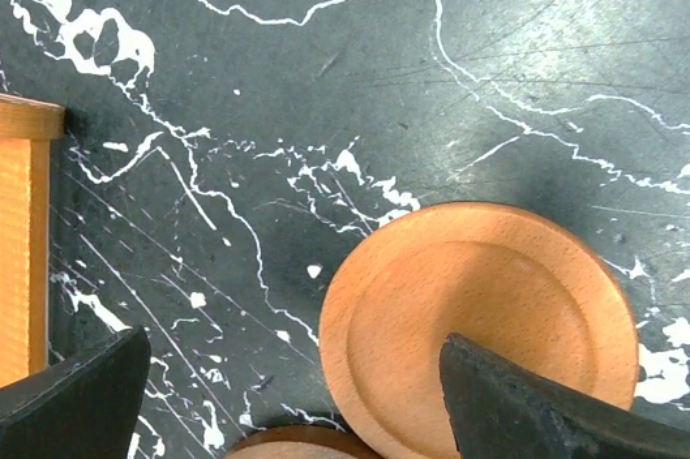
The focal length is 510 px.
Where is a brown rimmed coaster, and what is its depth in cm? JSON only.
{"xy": [492, 274], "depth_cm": 14.3}
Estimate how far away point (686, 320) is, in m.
0.13
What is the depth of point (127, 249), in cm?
19.8
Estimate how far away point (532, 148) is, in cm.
13.7
